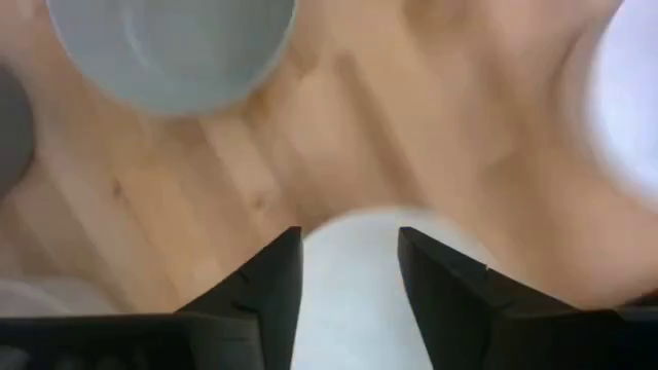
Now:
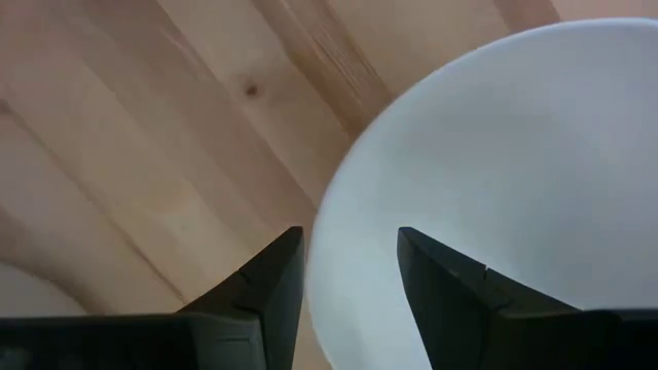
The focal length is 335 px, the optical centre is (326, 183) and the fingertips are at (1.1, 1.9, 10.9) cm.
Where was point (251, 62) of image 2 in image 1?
[261, 188]
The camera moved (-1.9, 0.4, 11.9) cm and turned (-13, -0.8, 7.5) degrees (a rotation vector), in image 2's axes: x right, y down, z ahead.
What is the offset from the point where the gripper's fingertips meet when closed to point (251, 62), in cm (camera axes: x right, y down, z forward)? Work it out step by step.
In image 1: (261, 188)
Lens distortion: small
With the camera's turn undone = (261, 188) rotated by (13, 0.8, -7.5) degrees = (261, 120)
Parallax in y = 120 - 62 = 58 px
Pixels from centre = 120 - 183 = -63 px
Depth = (focal length × move down - pixels from centre × move ahead) / parallax = (335 × 0.4 - (-63) × 11.9) / 58 = (134 - (-749.7)) / 58 = 883.7 / 58 = 15.2 cm
Right of the camera = (x - centre x) × depth / focal length = (251 - 326) × 15.2 / 335 = -3.4 cm
Down from the camera = (y - centre y) × depth / focal length = (62 - 183) × 15.2 / 335 = -5.5 cm
Offset = (right, down, depth) - fingertips = (-3.4, -5.5, 15.2) - (1.1, 1.9, 10.9) = (-4.5, -7.4, 4.3) cm
Between the fingers? no
